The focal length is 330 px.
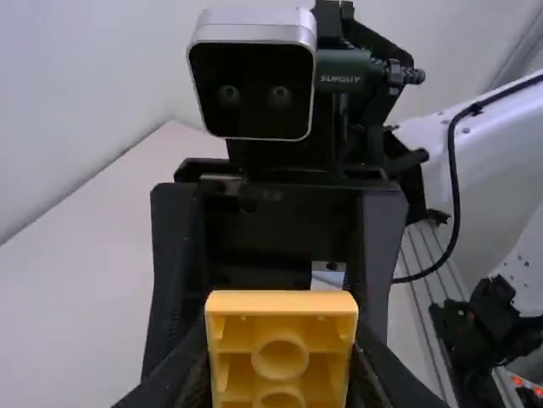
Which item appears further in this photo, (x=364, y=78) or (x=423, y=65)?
(x=423, y=65)

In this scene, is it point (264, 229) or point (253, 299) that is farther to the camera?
point (264, 229)

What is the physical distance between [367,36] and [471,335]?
1.577 feet

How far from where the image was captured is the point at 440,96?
0.827m

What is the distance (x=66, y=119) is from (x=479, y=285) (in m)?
0.683

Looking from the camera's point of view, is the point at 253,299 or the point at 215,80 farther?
the point at 215,80

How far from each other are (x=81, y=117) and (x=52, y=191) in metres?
0.138

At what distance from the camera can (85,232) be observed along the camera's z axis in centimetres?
53.3

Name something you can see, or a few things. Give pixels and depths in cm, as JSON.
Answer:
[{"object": "yellow brick", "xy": [282, 303], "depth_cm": 6.8}]

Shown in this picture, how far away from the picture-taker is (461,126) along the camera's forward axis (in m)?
0.245

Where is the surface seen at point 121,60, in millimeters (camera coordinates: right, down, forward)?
(-303, -283, 634)

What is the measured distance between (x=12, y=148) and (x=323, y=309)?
1.793 ft

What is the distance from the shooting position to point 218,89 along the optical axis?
0.374 ft

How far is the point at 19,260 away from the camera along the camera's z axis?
1.497ft

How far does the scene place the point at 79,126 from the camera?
0.578 m

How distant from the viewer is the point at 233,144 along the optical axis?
0.504 ft

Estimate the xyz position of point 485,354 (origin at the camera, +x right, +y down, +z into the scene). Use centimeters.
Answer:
(29.6, 21.0, 46.9)

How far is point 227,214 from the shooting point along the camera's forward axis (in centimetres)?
15.1
